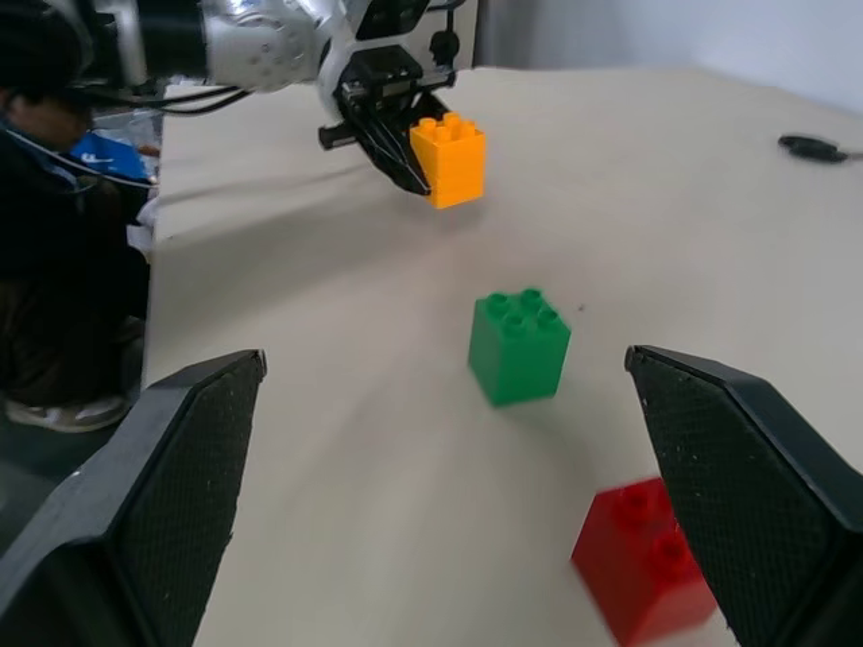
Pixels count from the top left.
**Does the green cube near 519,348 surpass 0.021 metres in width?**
Yes

